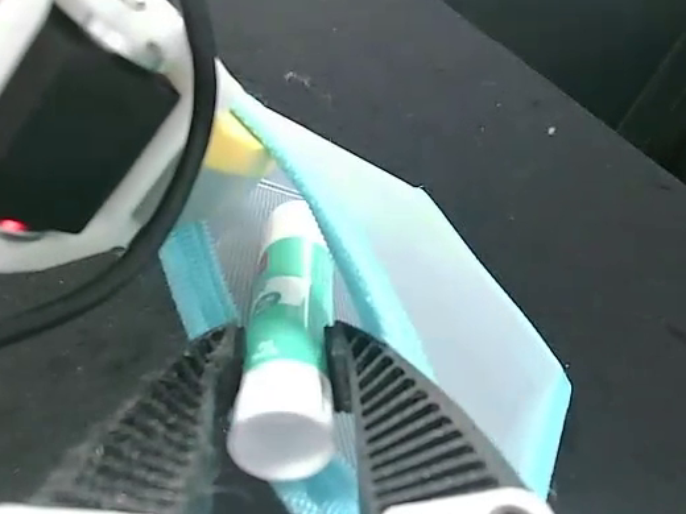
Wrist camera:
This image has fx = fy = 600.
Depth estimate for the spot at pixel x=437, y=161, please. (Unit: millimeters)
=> That's 362 mm.
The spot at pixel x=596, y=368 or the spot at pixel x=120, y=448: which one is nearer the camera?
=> The spot at pixel x=120, y=448, I think.
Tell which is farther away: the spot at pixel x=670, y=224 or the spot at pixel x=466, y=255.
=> The spot at pixel x=670, y=224 lies farther out.
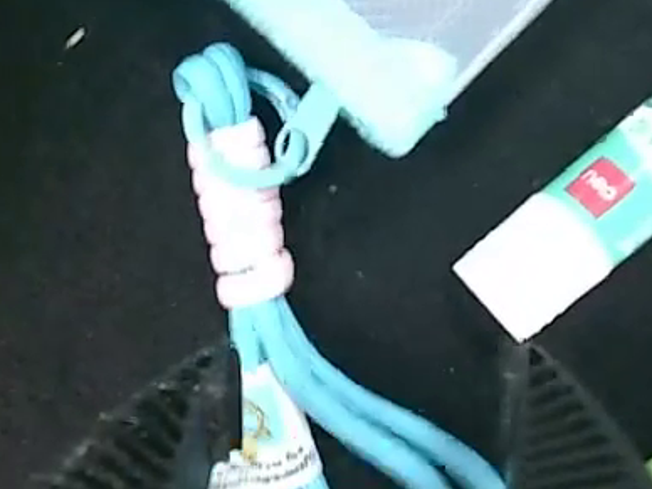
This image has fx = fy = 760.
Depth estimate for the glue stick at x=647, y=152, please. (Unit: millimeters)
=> That's 143 mm.
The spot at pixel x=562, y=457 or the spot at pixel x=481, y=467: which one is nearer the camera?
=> The spot at pixel x=562, y=457, I think.
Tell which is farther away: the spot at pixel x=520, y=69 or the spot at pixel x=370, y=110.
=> The spot at pixel x=520, y=69 lies farther out.
